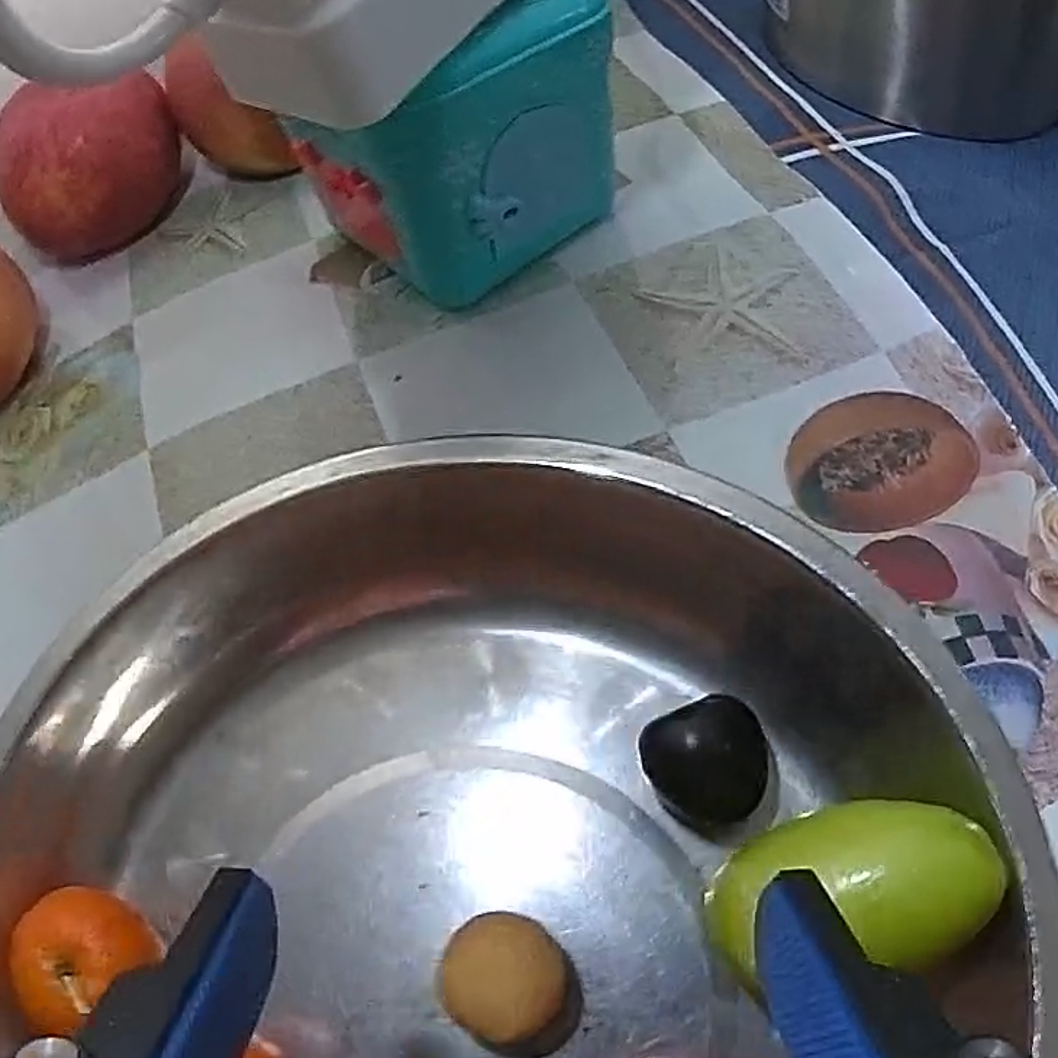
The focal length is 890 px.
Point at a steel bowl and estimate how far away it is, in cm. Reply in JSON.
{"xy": [387, 683], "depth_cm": 19.9}
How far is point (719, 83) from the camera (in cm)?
26.3
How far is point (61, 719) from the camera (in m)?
0.18
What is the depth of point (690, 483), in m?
0.17
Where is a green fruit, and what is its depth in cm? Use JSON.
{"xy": [919, 879], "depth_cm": 13.4}
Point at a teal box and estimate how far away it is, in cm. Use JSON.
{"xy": [484, 165], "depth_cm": 19.3}
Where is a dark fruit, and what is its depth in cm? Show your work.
Location: (702, 755)
Edges: (682, 707), (738, 822)
Apparent span = sqrt((738 - 682)^2 + (822 - 707)^2) = 128 px
Real span ≈ 2.6 cm
Depth = focal length * real span / apparent span = 890 * 2.6 / 128 = 18.1 cm
